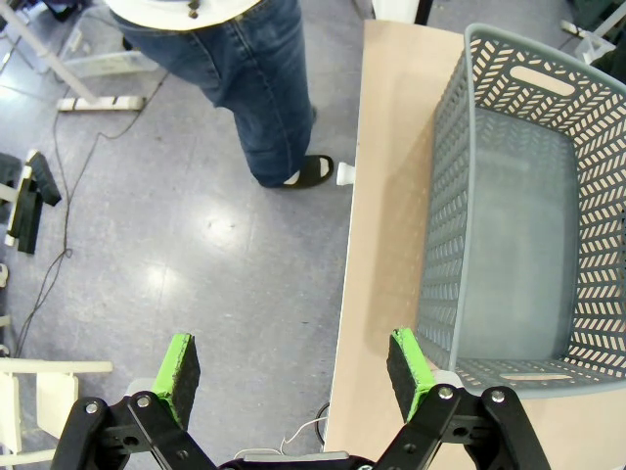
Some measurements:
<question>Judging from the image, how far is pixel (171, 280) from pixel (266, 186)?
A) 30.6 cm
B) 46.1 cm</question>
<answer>B) 46.1 cm</answer>
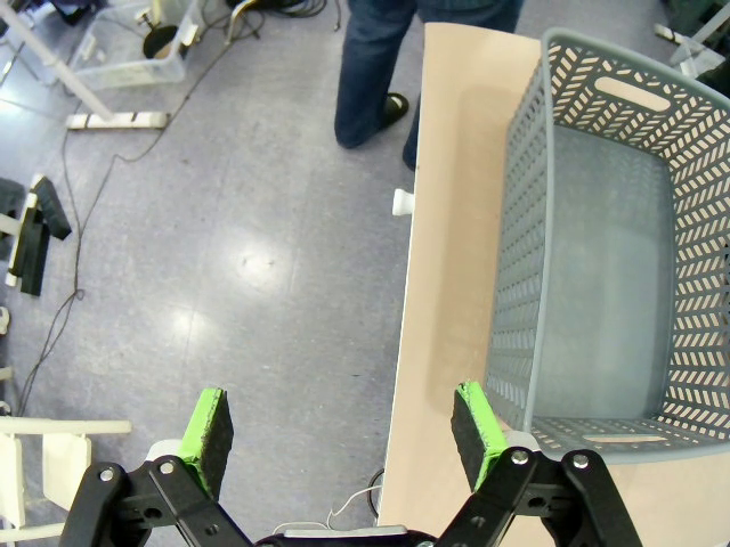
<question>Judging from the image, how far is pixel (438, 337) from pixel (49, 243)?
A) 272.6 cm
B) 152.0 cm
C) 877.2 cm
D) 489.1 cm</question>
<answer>B) 152.0 cm</answer>
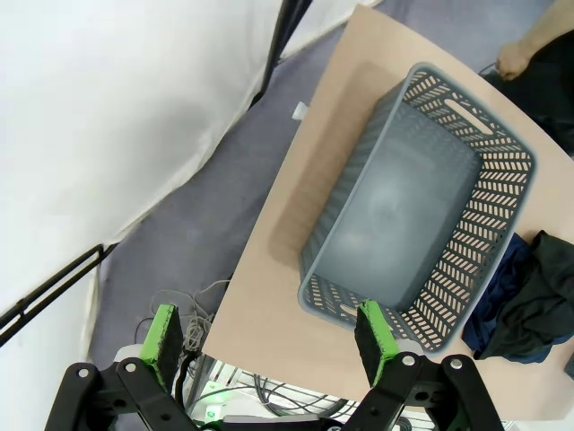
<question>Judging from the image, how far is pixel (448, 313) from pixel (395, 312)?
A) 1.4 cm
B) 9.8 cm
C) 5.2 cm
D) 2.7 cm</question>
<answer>B) 9.8 cm</answer>
